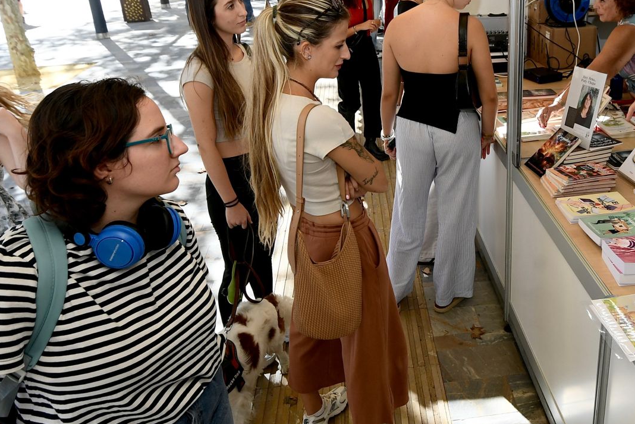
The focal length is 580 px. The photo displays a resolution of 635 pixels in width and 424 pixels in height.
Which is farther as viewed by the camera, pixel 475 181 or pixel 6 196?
pixel 475 181

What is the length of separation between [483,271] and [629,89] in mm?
1315

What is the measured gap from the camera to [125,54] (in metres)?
9.19

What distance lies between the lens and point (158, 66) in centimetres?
833

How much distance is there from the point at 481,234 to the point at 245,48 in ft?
5.83

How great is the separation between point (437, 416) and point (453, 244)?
81cm

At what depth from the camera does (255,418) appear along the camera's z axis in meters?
2.63

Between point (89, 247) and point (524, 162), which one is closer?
point (89, 247)

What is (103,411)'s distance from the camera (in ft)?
3.88

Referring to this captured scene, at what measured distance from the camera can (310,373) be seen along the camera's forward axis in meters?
2.23

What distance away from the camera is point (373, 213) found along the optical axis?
4.22 m

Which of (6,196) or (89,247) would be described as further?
(6,196)

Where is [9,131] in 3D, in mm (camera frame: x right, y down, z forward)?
(-1064, -289, 2121)

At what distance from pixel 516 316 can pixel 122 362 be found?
2046mm

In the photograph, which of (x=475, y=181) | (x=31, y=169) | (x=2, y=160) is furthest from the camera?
(x=475, y=181)

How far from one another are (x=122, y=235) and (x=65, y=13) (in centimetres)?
1411

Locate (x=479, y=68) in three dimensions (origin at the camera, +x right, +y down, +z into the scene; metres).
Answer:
(0.71, -0.63, 2.45)

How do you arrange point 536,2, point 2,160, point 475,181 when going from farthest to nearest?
point 536,2 > point 475,181 > point 2,160

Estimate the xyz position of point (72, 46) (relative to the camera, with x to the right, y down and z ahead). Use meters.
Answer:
(-4.10, -2.82, 10.05)

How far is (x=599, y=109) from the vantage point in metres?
2.20

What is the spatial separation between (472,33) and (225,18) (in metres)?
1.03

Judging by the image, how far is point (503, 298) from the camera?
2.91m

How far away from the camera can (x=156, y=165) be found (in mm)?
1136
